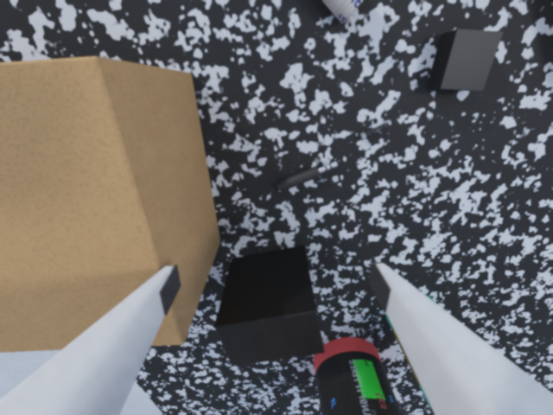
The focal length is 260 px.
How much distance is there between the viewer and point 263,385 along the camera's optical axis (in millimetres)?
290

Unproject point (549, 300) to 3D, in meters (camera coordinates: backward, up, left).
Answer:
(-0.239, -0.086, -0.253)

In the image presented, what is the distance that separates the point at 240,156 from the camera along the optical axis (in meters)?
0.18

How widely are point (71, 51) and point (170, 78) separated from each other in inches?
3.19

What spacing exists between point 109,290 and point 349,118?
164mm

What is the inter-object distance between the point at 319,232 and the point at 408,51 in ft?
0.43

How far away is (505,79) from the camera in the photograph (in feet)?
0.53

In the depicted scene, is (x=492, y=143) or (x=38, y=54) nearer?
(x=38, y=54)

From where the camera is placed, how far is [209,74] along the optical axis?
0.16m

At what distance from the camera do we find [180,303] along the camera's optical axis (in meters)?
0.12

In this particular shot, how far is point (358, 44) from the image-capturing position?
0.502ft

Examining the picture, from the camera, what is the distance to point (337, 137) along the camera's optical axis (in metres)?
0.18

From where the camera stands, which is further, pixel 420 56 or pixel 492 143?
pixel 492 143

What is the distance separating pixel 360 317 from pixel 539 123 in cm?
20.2

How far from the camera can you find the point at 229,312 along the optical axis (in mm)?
162

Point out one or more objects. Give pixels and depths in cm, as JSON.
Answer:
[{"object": "box", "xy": [269, 309], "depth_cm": 15.7}, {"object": "block", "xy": [463, 60], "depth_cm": 14.3}, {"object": "bolt", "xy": [371, 131], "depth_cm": 17.1}, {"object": "plug", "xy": [303, 176], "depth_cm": 17.9}]

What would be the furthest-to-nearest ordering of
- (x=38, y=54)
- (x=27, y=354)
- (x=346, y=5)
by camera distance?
(x=27, y=354), (x=38, y=54), (x=346, y=5)

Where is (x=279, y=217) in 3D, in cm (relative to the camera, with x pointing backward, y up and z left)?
(-20.1, -0.8, -0.2)
